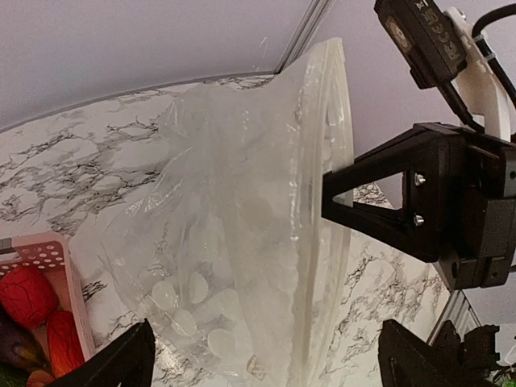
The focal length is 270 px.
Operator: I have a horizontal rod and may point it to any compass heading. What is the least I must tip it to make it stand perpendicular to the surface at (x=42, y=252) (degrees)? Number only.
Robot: 3
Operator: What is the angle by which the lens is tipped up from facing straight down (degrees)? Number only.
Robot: 39
